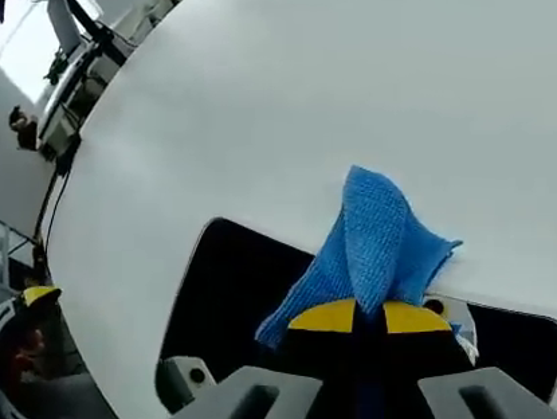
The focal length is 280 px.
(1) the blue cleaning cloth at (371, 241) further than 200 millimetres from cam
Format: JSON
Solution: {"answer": false}
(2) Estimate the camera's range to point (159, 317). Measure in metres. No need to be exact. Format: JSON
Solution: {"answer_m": 0.21}
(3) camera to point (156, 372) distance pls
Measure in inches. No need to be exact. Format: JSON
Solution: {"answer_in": 7}
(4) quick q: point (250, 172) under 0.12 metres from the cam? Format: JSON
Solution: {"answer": false}
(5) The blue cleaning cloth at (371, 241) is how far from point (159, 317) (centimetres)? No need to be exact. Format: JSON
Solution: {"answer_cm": 19}
